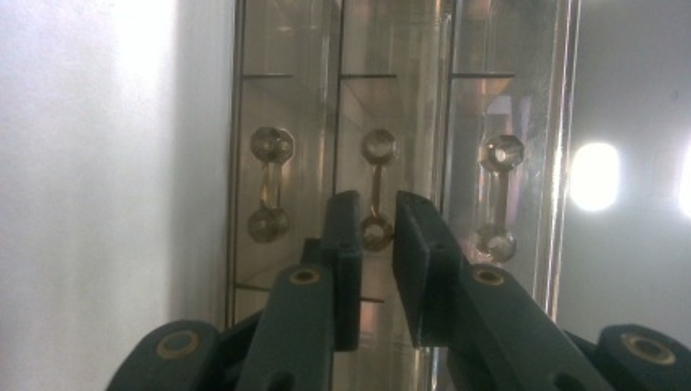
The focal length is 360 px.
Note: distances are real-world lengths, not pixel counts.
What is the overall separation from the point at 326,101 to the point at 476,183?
0.173ft

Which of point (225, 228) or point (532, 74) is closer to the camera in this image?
point (532, 74)

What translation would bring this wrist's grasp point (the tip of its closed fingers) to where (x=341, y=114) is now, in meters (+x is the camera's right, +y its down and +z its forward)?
(-0.010, -0.032, 0.000)

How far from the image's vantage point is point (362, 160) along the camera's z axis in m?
0.097

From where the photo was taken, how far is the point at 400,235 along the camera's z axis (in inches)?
3.44

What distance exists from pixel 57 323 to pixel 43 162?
0.031 m

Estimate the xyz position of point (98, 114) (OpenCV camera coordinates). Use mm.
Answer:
(-52, -17, 74)

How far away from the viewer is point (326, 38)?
113 mm

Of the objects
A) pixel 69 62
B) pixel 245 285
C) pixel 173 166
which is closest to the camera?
pixel 69 62

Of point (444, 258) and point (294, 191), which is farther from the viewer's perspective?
point (294, 191)

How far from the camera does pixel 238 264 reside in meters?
0.123

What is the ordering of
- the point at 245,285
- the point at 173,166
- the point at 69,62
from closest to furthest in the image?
the point at 69,62 < the point at 173,166 < the point at 245,285

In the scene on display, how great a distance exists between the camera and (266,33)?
4.60 inches

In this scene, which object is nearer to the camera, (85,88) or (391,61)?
(85,88)

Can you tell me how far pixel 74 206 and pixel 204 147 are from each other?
0.046 metres

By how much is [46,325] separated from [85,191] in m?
0.026

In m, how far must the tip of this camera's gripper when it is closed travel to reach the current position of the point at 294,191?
0.027

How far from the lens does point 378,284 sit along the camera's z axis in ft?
0.309

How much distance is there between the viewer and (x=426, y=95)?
4.25 inches

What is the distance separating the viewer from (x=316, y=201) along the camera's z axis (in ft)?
0.348

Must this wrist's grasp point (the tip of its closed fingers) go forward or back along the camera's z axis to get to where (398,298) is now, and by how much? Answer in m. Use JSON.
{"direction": "back", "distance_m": 0.018}

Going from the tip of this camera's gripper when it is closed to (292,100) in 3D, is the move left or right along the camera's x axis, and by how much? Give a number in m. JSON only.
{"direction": "left", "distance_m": 0.026}

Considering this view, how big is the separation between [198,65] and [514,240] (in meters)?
0.102

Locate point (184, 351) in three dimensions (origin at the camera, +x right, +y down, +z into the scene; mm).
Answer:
(-23, 23, 51)

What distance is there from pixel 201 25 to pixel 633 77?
0.670 metres

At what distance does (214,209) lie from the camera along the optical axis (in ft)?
0.386

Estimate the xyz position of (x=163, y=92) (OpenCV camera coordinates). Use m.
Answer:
(-0.048, -0.027, 0.093)
